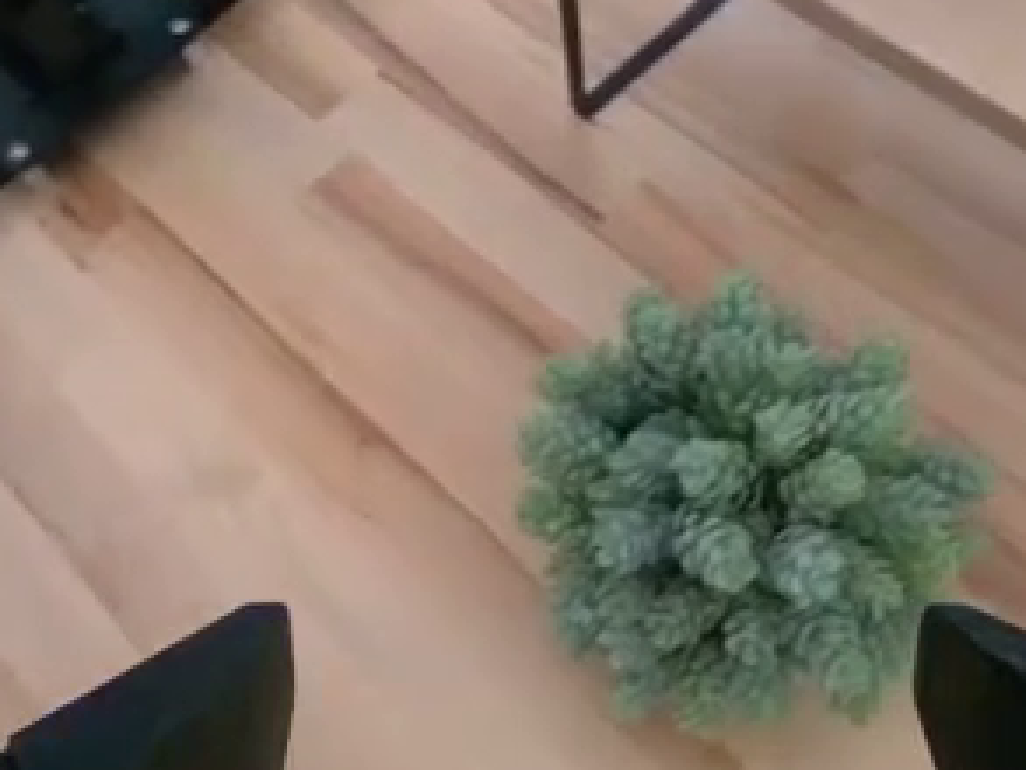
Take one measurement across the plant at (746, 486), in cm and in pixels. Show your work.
True span ≈ 13.2 cm
Endpoints: (640, 711), (814, 344)
Span in pixels = √((814 - 640)² + (711 - 344)²) = 406 px
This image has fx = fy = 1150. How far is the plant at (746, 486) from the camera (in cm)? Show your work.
Distance = focal length × true span / span in pixels = 1150 × 13.2 / 406 = 37.4 cm
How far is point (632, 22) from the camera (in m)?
0.589
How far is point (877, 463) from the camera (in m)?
0.340
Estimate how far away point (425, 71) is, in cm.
59.3
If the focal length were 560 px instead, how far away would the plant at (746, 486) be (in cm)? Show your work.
Distance = focal length × true span / span in pixels = 560 × 13.2 / 406 = 18.2 cm
